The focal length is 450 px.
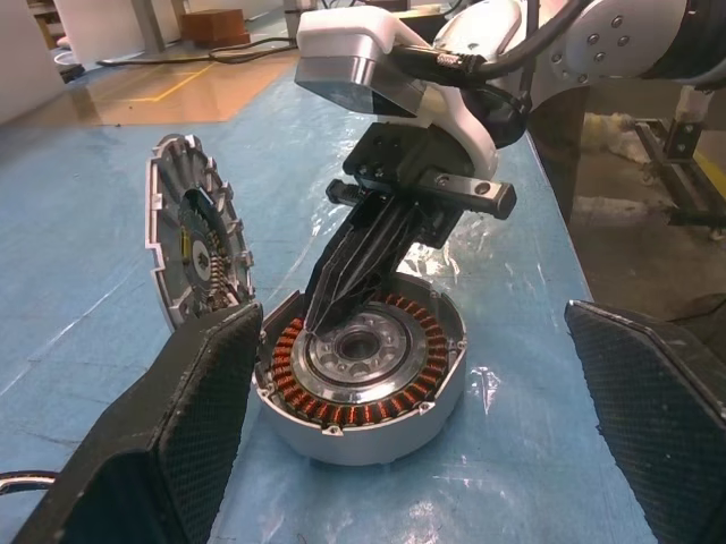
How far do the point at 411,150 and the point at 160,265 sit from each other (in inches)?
4.45

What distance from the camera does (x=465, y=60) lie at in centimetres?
14.9

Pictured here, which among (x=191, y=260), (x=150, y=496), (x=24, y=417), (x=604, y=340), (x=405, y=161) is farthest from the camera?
(x=24, y=417)

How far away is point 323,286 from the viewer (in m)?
0.198

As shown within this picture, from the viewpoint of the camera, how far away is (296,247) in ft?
1.013

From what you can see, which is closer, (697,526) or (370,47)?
(697,526)

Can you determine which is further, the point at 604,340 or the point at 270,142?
the point at 270,142

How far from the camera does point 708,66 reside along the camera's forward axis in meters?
0.240

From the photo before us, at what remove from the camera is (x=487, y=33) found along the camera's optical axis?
220 millimetres

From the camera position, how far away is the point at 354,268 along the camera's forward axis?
19.5 cm

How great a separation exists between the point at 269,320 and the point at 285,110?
0.428 meters

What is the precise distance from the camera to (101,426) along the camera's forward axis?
6.2 cm

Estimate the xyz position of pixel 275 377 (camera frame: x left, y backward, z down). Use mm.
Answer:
(38, -184, 43)

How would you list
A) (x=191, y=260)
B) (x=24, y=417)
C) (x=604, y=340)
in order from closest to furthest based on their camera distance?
(x=604, y=340) < (x=191, y=260) < (x=24, y=417)

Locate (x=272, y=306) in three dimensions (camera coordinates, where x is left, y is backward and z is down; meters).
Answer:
(0.054, -0.257, 0.018)

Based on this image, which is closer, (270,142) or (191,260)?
(191,260)

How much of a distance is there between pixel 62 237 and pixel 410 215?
0.310m

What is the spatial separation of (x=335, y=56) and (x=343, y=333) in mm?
113

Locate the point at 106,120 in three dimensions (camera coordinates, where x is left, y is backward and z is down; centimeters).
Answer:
(36.5, -61.5, -21.7)

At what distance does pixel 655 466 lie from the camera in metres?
0.074

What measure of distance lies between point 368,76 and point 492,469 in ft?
0.507

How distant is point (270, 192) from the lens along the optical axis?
14.98 inches

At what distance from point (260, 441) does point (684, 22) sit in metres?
0.283
